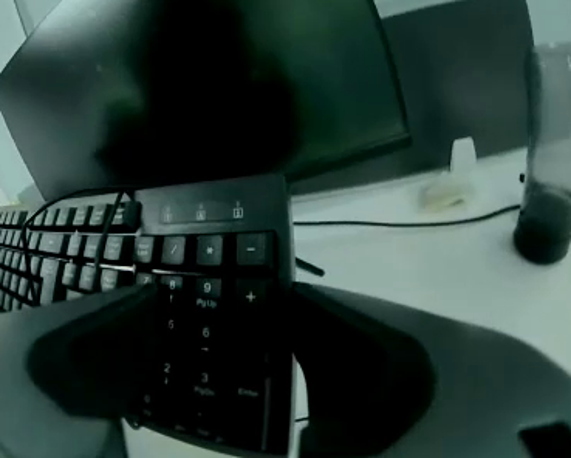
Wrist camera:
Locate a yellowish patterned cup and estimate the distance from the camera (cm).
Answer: I can't answer that: there isn't a yellowish patterned cup in the photo.
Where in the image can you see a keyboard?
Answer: column 113, row 246
